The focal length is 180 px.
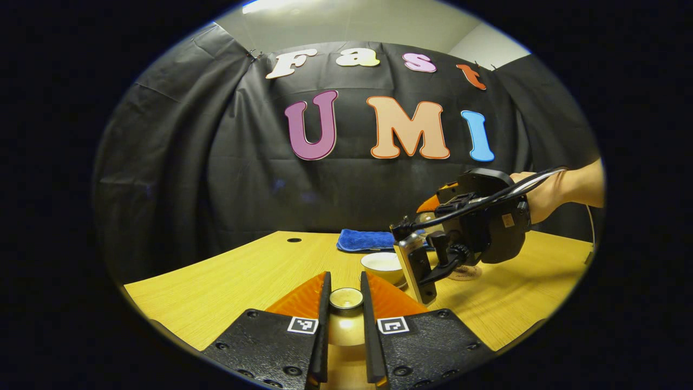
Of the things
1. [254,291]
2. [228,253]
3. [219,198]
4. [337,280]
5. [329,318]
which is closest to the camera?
[329,318]

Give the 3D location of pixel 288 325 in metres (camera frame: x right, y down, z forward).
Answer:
(-0.027, 0.068, 0.058)

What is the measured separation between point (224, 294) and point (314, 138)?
645mm

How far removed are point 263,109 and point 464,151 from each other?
94.3 cm

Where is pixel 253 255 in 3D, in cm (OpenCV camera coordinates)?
(-24.7, 17.0, 39.2)

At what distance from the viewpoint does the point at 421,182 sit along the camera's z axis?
2.075 ft

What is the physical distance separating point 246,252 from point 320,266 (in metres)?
0.23

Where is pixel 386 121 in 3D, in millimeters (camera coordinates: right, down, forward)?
(167, -361, 627)

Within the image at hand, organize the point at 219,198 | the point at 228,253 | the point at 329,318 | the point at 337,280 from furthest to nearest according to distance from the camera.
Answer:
1. the point at 219,198
2. the point at 228,253
3. the point at 337,280
4. the point at 329,318

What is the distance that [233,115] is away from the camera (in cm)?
58.2

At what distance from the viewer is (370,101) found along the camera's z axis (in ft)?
2.06

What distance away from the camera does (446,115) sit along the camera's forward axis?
617mm

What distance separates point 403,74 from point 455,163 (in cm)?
57.6

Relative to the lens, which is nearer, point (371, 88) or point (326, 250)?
point (326, 250)

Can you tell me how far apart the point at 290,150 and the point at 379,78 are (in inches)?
23.06

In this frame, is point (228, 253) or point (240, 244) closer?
point (228, 253)

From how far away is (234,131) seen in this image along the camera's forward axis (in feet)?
1.95

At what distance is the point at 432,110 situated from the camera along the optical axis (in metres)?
0.62

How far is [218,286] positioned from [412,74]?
1.15 meters

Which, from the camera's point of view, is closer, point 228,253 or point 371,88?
point 228,253

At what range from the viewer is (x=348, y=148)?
0.64 meters

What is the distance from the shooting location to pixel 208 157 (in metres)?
0.53

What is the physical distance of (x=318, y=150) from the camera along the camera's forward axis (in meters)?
0.64
